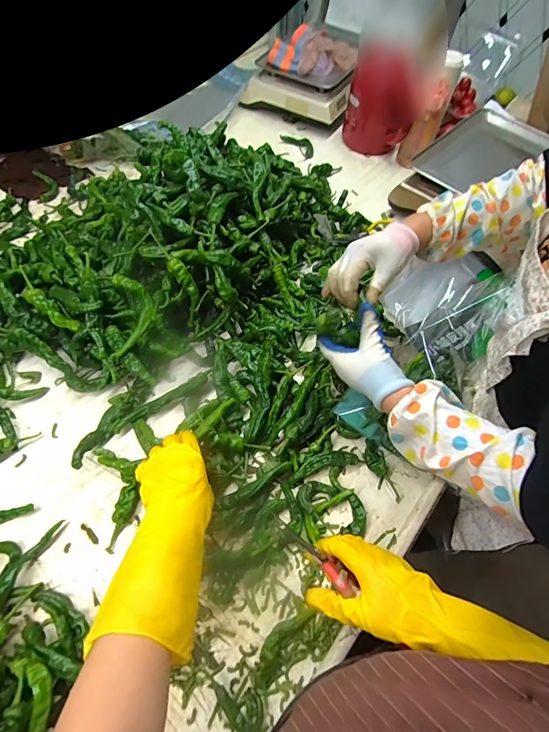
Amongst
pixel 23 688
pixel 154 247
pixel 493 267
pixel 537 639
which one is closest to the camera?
pixel 537 639

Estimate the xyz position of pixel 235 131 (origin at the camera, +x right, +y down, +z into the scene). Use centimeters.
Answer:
(-11.3, -67.6, 103.9)

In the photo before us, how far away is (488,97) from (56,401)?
51.91 inches

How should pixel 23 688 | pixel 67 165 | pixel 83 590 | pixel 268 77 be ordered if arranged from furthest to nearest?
pixel 268 77 → pixel 67 165 → pixel 83 590 → pixel 23 688

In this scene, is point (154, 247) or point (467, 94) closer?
point (154, 247)

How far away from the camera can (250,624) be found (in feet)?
1.52

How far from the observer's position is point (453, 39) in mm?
1119

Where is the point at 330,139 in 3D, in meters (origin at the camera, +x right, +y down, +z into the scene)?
(0.160, -0.645, 1.029)

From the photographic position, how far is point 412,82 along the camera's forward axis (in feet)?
2.81

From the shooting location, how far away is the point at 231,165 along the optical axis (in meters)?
0.64

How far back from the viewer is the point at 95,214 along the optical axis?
712 mm

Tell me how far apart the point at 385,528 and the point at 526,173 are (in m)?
0.54

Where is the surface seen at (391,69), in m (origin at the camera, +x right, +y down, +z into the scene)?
(0.278, -0.706, 0.862)

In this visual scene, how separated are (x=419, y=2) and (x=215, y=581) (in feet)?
5.21

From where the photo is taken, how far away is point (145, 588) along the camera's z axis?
32.1 cm

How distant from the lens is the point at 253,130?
103.9 cm

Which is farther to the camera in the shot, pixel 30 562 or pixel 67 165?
pixel 67 165

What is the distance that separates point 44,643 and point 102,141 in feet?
3.24

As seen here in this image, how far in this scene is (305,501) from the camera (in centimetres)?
51.8

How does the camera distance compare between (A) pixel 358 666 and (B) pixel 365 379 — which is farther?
(B) pixel 365 379

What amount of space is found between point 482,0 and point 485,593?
1.97 meters

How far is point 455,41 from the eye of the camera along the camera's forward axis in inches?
44.06

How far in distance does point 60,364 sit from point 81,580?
1.064 feet
